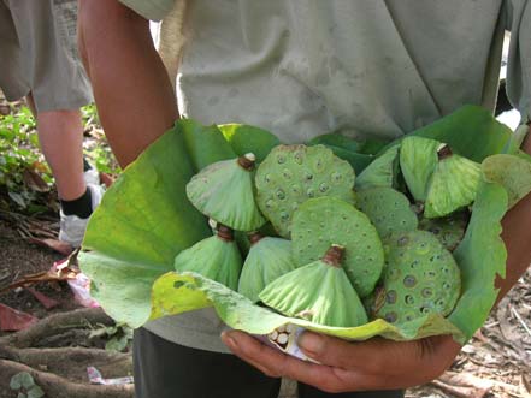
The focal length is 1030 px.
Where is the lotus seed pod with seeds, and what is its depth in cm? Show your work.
Pixel: (318, 293)
Opposite edges: (266, 286), (359, 298)
Apparent size = sqrt((359 - 266)^2 + (298 - 286)^2) = 94 px
Physical size: about 9.4 cm
Depth = focal length * physical size / apparent size = 1030 * 9.4 / 94 = 103.0 cm
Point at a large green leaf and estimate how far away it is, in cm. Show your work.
Pixel: (175, 226)
Opposite edges: (84, 241), (500, 230)
Apparent size = sqrt((500 - 84)^2 + (241 - 230)^2) = 416 px
Physical size: about 44.7 cm
Depth = focal length * physical size / apparent size = 1030 * 44.7 / 416 = 110.7 cm
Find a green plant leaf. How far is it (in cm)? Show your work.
Pixel: (272, 320)
Opposite edges: (154, 293), (460, 337)
Apparent size = sqrt((460 - 154)^2 + (337 - 293)^2) = 309 px
Physical size: about 29.6 cm
Depth = focal length * physical size / apparent size = 1030 * 29.6 / 309 = 98.7 cm
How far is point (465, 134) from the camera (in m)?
1.207
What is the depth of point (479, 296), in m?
1.024
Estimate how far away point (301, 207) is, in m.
1.081
